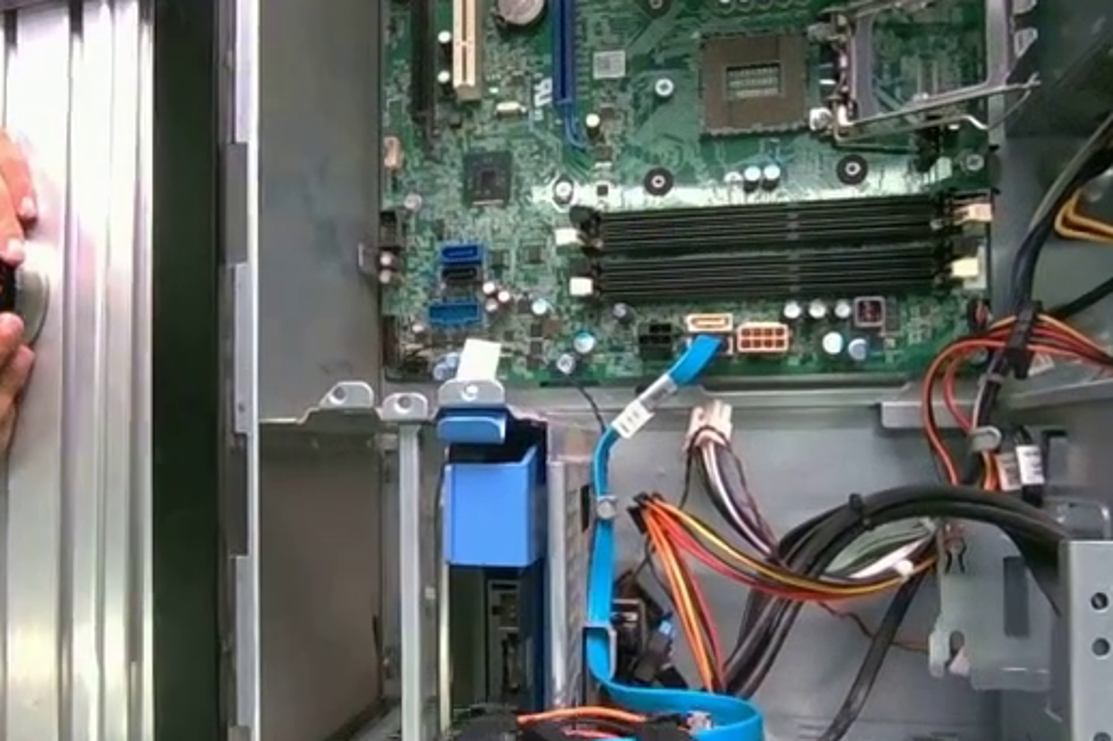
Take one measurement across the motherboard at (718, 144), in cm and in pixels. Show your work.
Actual size ~ 24.4 cm
Edge pixels: (383, 144), (987, 144)
Apparent size = 987 - 383 = 604 px
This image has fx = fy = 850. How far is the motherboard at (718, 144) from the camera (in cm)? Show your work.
Distance from the camera = focal length * actual size / apparent size = 850 * 24.4 / 604 = 34.3 cm
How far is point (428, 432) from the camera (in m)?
0.232
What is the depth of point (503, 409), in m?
0.221
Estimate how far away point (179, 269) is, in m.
0.222
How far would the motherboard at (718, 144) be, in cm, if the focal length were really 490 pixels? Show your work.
Distance from the camera = focal length * actual size / apparent size = 490 * 24.4 / 604 = 19.8 cm
